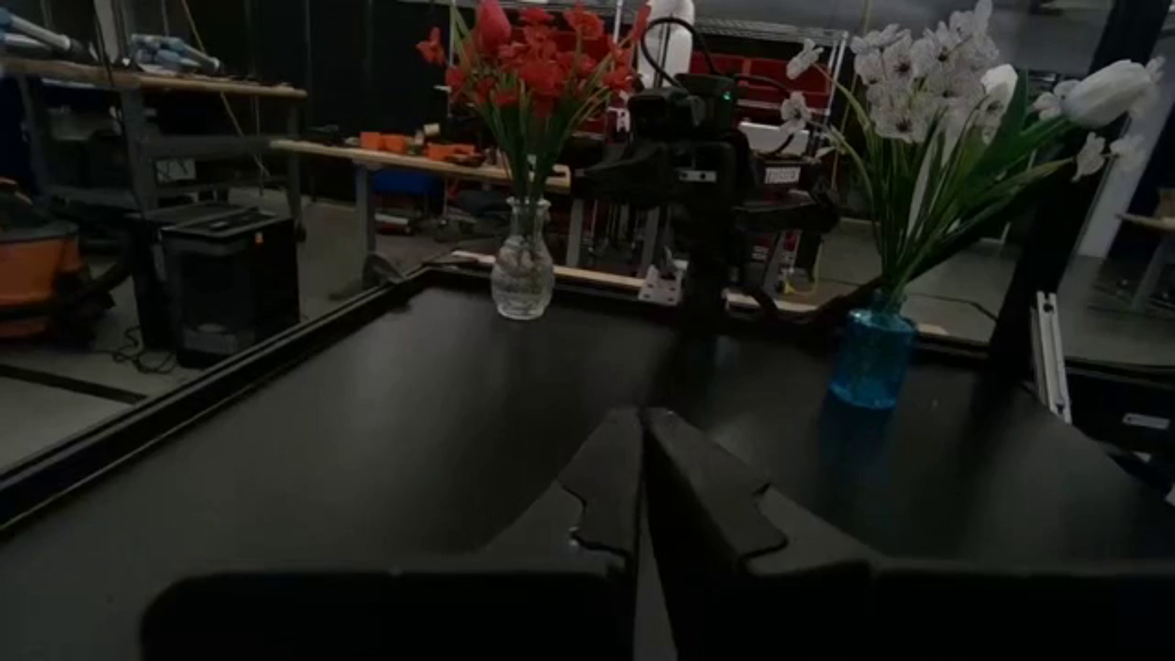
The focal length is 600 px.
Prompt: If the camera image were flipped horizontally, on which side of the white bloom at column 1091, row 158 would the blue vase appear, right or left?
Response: Right

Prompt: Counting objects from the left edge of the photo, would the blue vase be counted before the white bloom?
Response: Yes

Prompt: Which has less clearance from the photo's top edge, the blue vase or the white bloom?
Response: The white bloom

